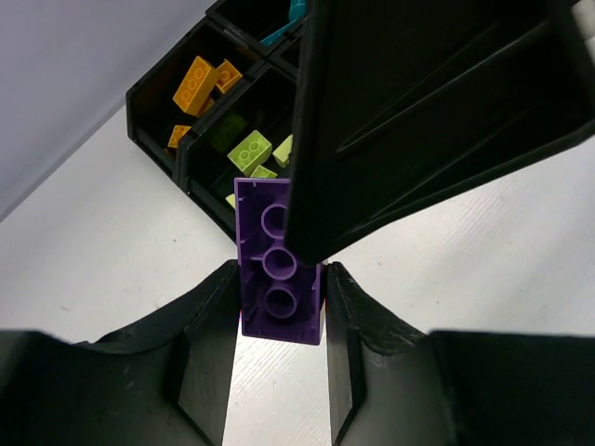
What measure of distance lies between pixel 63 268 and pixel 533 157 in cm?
54.1

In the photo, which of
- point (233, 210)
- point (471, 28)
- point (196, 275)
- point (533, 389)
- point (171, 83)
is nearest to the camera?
point (533, 389)

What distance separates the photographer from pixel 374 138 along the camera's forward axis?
8.4 centimetres

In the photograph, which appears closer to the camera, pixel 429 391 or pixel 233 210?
pixel 429 391

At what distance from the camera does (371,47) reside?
0.074 metres

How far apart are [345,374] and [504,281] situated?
1.094 feet

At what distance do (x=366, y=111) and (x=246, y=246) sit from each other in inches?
2.78

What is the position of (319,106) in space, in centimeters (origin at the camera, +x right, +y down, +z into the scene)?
(0.6, -2.7, 7.9)

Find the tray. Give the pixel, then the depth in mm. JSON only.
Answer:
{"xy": [154, 131], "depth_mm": 493}

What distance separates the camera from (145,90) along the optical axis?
445 mm

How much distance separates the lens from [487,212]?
1.233ft

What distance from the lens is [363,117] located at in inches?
3.22

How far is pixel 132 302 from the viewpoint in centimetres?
44.0

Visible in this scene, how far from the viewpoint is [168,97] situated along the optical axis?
0.475 metres

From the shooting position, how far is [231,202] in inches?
16.08

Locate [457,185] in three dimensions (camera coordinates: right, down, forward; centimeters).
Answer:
(3.8, -1.0, 8.5)

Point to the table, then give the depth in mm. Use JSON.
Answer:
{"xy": [112, 242], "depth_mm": 473}

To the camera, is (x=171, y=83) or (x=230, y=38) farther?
(x=171, y=83)

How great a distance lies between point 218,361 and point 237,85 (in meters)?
0.359
